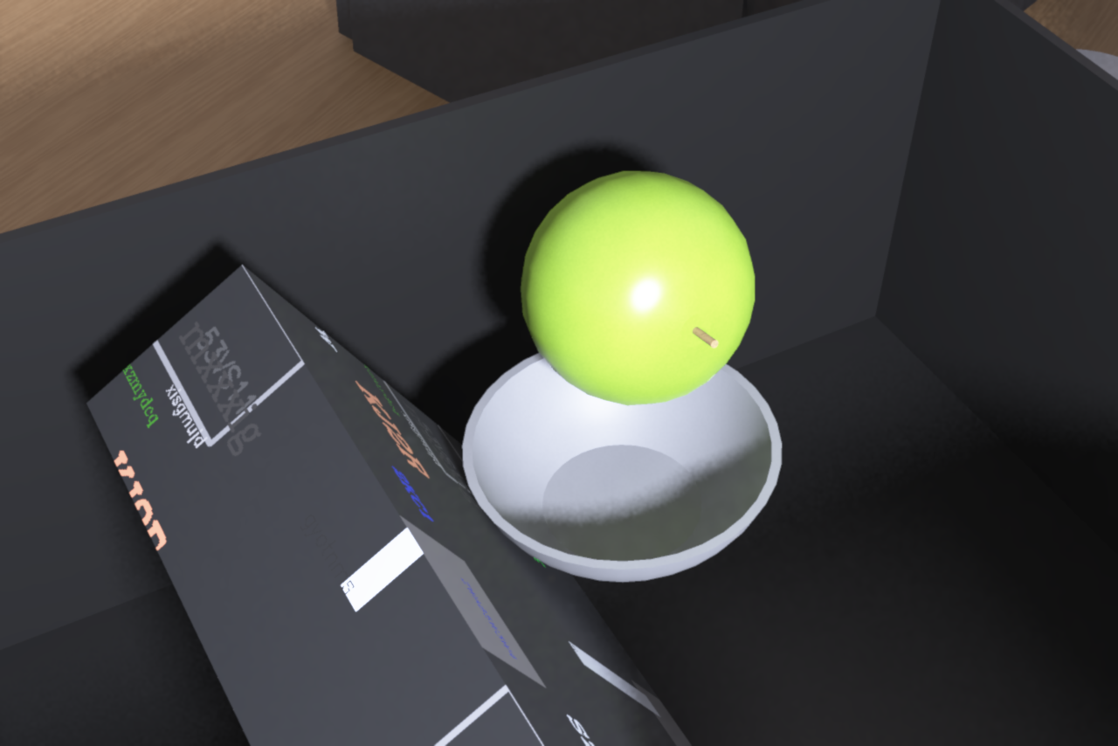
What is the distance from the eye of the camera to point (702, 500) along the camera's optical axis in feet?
1.73

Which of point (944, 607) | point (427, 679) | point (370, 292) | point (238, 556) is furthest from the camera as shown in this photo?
point (944, 607)

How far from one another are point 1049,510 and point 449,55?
0.36m

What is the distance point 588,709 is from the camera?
0.41 metres

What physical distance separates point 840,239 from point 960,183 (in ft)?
0.18

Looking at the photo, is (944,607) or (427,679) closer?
(427,679)

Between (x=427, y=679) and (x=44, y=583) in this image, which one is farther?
(x=44, y=583)

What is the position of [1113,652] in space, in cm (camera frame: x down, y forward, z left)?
(9.8, 57.3, -19.4)

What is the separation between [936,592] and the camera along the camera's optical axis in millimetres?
591

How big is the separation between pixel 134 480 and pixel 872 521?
290 millimetres

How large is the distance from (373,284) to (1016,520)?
0.850 feet

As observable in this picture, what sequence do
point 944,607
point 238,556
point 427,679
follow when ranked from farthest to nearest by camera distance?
point 944,607, point 238,556, point 427,679

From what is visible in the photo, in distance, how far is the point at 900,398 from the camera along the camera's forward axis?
2.172 ft

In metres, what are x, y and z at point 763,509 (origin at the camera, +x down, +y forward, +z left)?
(0.052, 0.618, -0.077)

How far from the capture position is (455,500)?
472 mm

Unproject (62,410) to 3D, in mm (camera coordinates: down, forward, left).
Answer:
(12, 511, 155)

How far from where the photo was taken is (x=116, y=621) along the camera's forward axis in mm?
574

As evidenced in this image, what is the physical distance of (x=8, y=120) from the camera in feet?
2.60

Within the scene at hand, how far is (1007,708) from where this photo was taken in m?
0.56

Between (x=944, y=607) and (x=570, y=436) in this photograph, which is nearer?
(x=570, y=436)

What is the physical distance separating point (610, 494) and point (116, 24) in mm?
465

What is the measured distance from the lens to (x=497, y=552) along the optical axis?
468 mm

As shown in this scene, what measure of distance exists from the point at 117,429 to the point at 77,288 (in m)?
0.06
